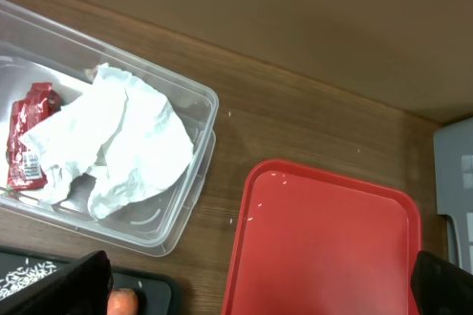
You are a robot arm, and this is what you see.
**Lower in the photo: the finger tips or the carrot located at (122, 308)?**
the carrot located at (122, 308)

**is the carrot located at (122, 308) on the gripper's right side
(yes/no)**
no

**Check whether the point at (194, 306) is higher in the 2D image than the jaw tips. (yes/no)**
no

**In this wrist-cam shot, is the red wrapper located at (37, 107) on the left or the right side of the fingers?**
left

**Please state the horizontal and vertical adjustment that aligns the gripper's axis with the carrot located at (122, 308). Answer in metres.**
left: 0.150 m, down: 0.217 m

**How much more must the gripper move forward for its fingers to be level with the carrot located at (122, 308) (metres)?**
roughly 0.152 m

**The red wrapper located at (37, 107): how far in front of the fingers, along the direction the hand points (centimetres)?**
roughly 28.0 cm

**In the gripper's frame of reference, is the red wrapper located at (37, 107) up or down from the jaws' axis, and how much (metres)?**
down: 0.034 m

